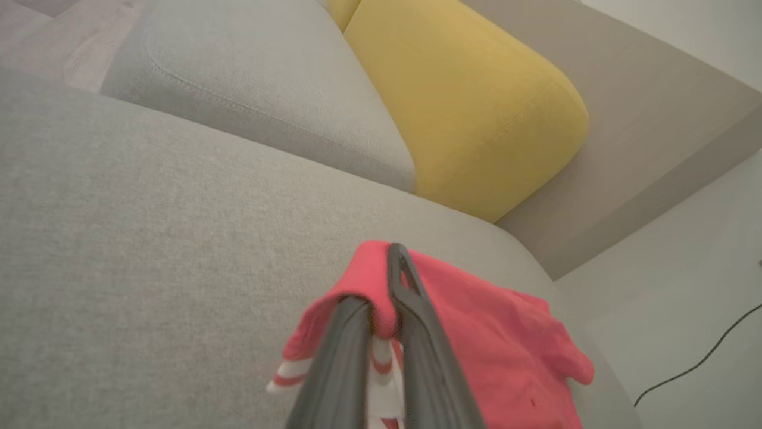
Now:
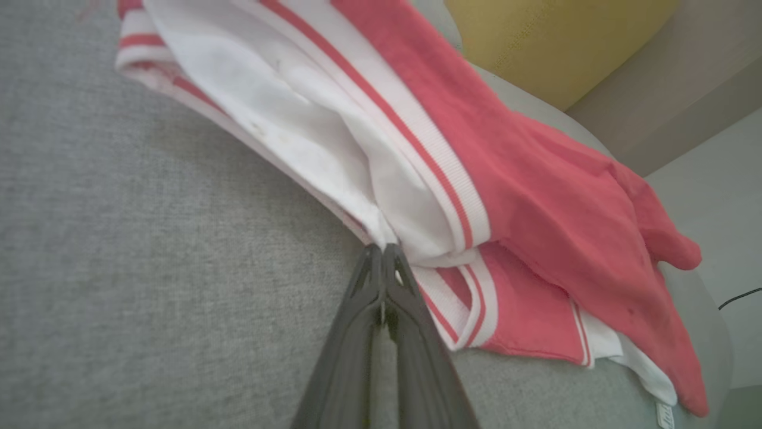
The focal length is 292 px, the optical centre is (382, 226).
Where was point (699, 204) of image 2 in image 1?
[624, 298]
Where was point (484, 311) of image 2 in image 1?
out of view
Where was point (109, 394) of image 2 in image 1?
out of view
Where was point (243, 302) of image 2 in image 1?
out of view
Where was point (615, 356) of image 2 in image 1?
out of view
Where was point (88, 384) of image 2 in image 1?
out of view
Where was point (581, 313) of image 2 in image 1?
out of view
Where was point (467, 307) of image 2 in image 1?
out of view
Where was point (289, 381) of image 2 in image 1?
out of view
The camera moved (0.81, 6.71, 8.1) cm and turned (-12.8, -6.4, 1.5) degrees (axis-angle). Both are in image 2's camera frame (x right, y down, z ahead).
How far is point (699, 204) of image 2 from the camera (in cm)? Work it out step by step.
Same point in image 1: (624, 298)
Lens distortion: too large to triangulate
Depth by eye ≈ 69.3 cm
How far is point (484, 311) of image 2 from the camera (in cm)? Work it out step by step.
Same point in image 1: out of view, so can't triangulate
Depth by eye ≈ 12.3 cm
